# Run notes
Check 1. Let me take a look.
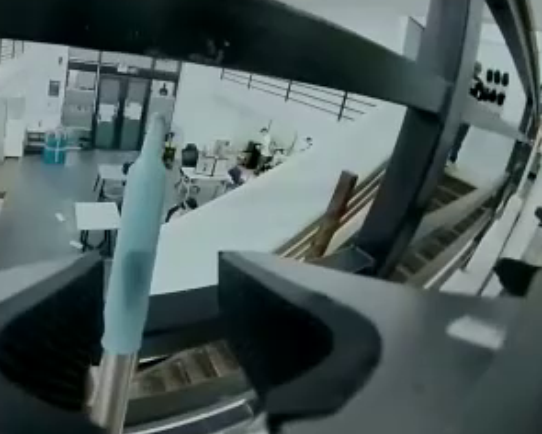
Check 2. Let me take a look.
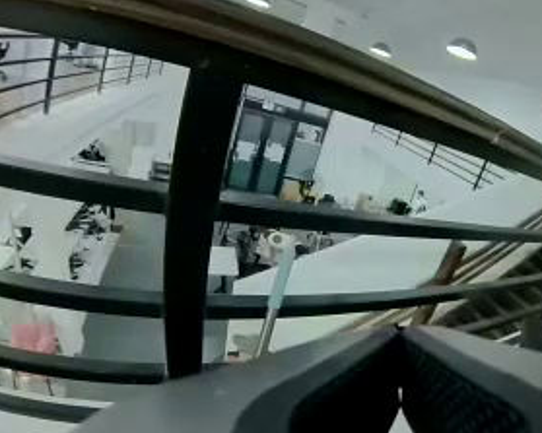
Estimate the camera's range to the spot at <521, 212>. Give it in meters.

2.676 m

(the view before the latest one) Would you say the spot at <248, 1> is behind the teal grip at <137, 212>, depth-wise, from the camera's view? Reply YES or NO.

NO

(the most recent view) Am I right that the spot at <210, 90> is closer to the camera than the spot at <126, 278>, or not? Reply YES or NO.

YES

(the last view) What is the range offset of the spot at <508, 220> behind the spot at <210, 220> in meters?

2.279 m

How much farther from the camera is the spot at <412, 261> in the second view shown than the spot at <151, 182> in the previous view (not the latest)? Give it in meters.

2.516 m

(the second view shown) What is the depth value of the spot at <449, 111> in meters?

0.354 m

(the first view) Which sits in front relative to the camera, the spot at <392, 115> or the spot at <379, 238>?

The spot at <379, 238>

